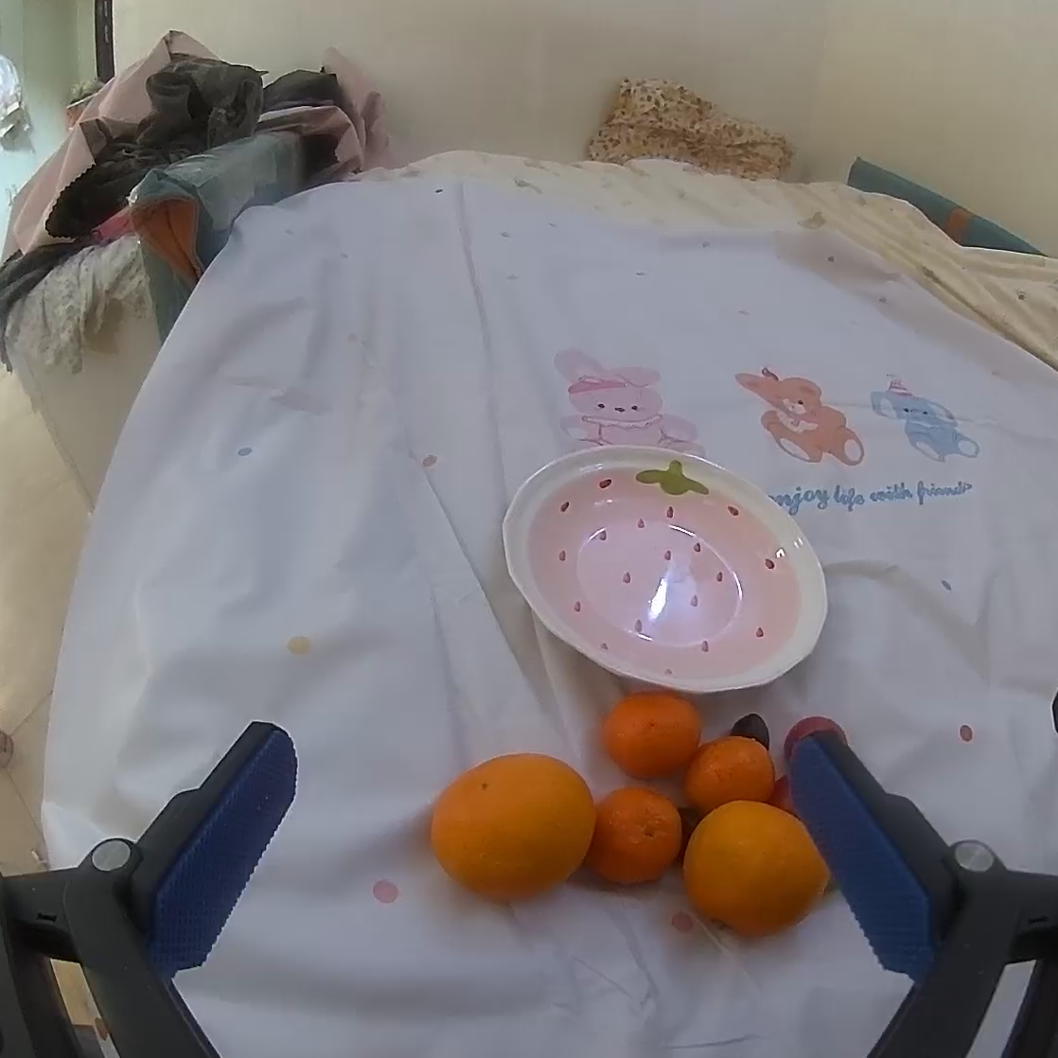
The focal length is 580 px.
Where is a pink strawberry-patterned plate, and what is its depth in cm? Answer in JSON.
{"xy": [656, 560], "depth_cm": 36.4}
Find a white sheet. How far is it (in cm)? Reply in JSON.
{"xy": [356, 390], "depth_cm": 42.3}
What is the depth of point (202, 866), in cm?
6.7
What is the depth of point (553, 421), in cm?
43.7
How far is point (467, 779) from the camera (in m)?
0.22
